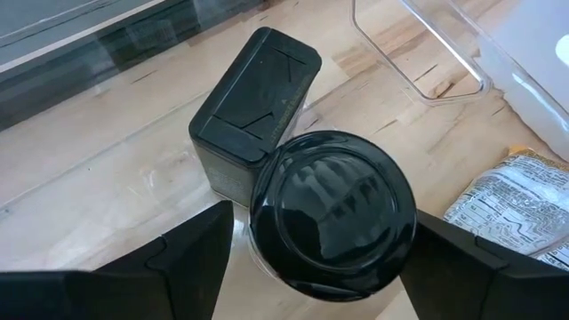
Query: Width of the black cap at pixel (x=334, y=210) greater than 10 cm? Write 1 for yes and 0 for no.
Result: 0
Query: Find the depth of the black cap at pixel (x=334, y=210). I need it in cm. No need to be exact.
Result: 8 cm.
